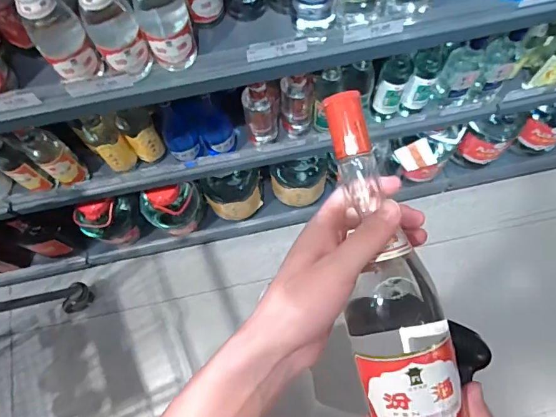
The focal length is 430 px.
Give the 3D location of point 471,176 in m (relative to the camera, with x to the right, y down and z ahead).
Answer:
(0.613, -0.100, 1.386)

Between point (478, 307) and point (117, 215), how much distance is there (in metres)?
1.24

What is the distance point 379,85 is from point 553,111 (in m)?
0.65

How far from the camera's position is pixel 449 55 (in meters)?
0.91

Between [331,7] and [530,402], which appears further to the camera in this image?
[530,402]

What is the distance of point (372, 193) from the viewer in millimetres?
341

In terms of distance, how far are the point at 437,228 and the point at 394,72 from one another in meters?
0.75

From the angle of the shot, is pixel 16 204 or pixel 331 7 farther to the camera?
pixel 16 204

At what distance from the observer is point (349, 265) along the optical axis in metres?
0.29

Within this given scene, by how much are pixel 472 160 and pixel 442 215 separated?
24.0cm

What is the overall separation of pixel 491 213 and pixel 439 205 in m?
0.18

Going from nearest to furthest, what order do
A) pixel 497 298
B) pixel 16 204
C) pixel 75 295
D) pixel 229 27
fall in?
pixel 229 27 → pixel 16 204 → pixel 75 295 → pixel 497 298

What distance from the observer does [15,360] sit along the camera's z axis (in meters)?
1.37

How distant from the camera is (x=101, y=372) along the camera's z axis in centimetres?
134.7

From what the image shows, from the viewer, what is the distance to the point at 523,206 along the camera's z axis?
148.3 cm

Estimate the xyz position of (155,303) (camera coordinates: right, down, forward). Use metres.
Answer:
(-0.412, 0.320, 1.454)

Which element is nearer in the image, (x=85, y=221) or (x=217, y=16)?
(x=217, y=16)

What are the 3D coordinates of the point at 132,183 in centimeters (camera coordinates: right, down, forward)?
(-34.2, -5.8, 101.4)

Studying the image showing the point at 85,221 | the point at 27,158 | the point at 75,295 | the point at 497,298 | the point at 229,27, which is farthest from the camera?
the point at 497,298

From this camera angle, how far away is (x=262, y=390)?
1.029 feet

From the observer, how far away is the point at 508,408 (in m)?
1.46

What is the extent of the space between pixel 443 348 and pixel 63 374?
4.531 ft

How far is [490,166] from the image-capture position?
137.4 cm
